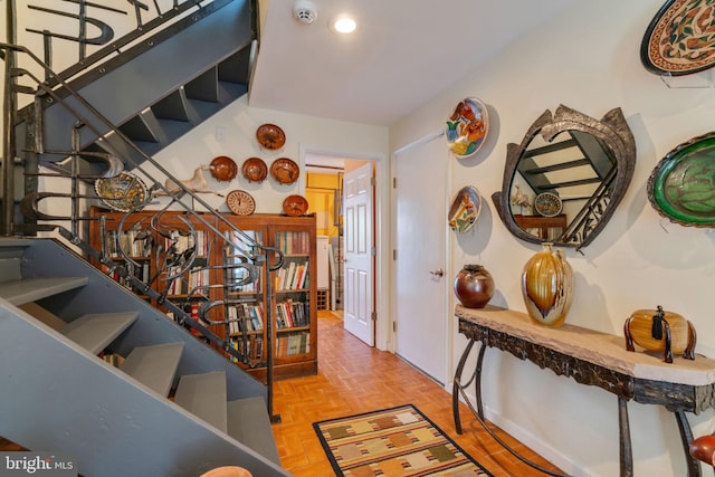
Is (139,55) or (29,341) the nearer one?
(29,341)

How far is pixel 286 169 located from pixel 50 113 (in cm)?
163

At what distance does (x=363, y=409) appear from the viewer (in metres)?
2.37

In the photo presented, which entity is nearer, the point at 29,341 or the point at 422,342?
the point at 29,341

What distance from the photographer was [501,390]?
2.12 m

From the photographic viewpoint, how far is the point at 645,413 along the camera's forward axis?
139 centimetres

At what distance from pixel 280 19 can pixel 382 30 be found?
579 mm

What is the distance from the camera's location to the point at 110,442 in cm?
93

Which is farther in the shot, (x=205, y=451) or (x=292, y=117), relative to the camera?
(x=292, y=117)

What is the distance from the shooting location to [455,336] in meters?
2.54

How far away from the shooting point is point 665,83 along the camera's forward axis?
1335 millimetres

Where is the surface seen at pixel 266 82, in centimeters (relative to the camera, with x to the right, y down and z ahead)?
(-71, -122, 251)

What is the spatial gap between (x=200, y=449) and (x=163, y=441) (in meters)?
0.11

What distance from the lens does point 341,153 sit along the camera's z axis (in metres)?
3.34

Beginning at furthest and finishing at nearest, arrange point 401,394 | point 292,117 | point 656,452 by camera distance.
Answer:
point 292,117 → point 401,394 → point 656,452

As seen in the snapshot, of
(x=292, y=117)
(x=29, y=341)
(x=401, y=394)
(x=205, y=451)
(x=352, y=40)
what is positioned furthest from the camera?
(x=292, y=117)

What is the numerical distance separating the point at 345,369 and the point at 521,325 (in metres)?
1.92

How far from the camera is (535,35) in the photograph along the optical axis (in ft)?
6.15

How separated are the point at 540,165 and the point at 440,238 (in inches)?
41.0

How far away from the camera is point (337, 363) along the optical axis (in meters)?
3.23

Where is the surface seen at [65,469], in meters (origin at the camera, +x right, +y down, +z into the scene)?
(-0.81, 0.64, 0.90)

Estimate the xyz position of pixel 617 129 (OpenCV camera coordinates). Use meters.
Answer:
(1.19, -0.50, 1.48)

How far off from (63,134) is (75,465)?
181 centimetres
